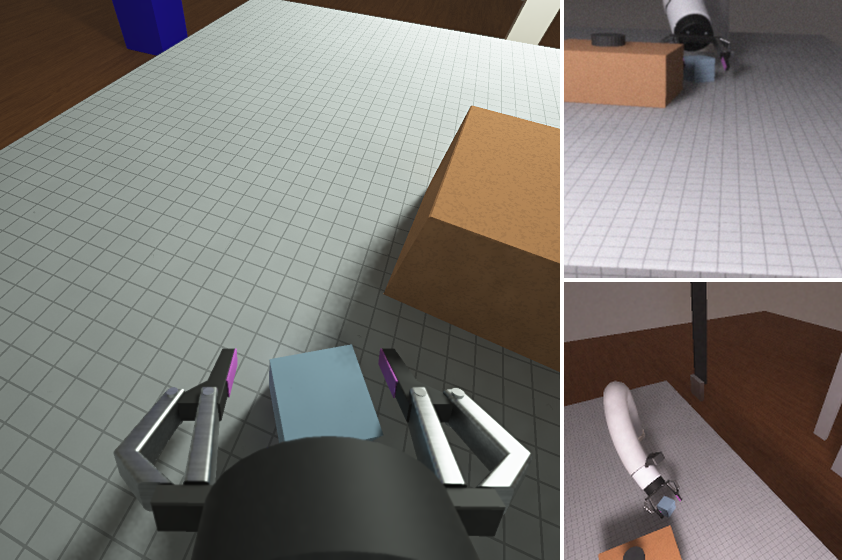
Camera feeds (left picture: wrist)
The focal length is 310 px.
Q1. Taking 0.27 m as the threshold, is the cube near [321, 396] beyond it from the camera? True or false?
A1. False.

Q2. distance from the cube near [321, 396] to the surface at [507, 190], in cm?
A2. 15.1 cm.

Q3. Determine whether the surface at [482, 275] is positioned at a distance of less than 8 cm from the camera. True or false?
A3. False.

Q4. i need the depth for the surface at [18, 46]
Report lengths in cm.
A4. 195.0 cm.

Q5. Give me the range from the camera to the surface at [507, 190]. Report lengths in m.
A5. 0.170 m.

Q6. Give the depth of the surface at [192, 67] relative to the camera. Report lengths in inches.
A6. 16.2 in.

